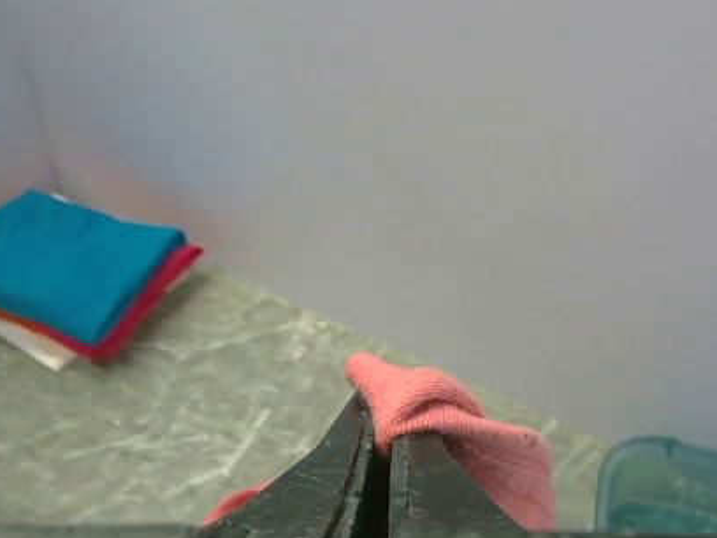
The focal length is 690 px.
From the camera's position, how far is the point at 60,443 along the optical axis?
2.589ft

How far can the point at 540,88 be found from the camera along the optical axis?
628 millimetres

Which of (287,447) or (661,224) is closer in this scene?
(661,224)

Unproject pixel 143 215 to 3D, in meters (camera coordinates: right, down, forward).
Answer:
(-0.315, -0.077, 1.052)

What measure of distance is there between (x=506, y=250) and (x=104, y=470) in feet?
1.65

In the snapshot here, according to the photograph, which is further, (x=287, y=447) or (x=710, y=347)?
(x=287, y=447)

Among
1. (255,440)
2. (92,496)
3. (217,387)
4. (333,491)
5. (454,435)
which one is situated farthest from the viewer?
(217,387)

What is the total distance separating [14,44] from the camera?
38.57 inches

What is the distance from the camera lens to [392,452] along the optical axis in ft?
0.34

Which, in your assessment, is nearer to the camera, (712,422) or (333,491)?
(333,491)

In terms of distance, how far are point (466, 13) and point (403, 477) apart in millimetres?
600

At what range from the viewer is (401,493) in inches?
3.43

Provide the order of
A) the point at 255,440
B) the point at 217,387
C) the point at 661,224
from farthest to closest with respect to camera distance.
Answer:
the point at 217,387 → the point at 255,440 → the point at 661,224

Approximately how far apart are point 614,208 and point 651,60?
0.14 m

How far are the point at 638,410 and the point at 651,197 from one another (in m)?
0.27

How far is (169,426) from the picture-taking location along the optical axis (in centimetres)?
81.1

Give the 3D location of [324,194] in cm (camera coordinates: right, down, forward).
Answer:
(-4.0, -8.8, 83.9)

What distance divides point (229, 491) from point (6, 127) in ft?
2.01

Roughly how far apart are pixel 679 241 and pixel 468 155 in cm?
22.2

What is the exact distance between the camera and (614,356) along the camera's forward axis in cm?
74.3

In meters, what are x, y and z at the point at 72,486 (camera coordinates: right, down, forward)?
(-0.306, 0.233, 0.748)

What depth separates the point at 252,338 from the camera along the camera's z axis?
3.027 ft

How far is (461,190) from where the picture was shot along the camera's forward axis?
73.3 centimetres
